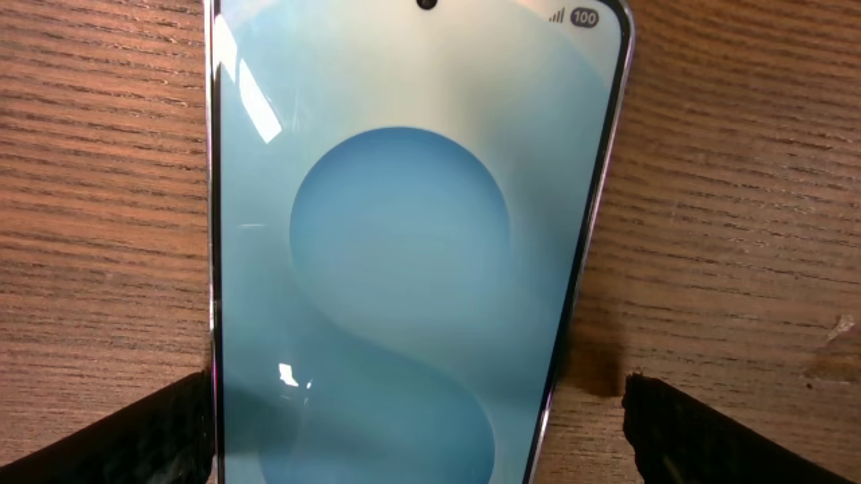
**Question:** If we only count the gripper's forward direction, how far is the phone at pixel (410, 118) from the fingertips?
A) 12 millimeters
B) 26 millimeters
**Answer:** A)

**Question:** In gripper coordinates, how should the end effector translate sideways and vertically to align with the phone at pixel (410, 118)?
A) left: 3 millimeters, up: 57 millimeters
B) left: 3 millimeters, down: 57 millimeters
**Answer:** A)

